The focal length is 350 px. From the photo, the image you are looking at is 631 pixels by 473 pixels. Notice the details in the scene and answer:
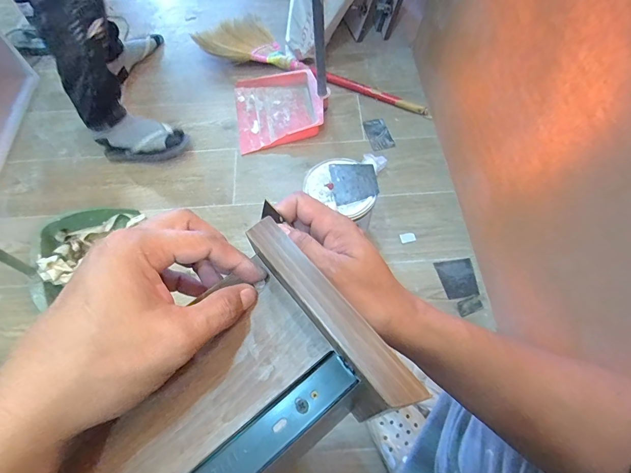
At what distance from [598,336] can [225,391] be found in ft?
2.094

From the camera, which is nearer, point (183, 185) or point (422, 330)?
point (422, 330)

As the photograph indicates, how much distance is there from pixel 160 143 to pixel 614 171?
103.6cm

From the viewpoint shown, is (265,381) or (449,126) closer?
(265,381)

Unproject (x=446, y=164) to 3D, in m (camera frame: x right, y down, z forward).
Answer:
(0.380, -0.209, 1.017)

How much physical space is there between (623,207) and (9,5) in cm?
221.3

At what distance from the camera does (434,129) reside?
3.551 ft

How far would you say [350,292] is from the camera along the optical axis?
0.812ft

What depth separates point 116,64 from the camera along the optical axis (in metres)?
1.181

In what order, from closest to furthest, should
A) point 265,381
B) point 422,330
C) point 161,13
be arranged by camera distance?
point 265,381 < point 422,330 < point 161,13

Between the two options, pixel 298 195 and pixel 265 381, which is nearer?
pixel 265 381

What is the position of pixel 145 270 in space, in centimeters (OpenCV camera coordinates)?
(-9.1, 1.8, 18.7)

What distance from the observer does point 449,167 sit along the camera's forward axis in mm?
1004

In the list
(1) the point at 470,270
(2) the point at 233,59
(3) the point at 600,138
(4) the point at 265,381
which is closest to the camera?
(4) the point at 265,381

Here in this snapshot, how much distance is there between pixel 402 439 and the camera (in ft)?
2.235

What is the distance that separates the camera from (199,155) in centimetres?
106.2

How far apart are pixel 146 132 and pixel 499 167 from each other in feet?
3.109

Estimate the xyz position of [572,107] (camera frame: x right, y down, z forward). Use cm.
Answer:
(43.3, -21.7, 59.1)

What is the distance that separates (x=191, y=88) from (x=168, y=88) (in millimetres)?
81

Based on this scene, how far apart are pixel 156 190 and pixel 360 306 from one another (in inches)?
37.07

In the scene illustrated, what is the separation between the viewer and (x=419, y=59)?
1.166 metres

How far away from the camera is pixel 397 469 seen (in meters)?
0.632

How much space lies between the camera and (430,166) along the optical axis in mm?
1008
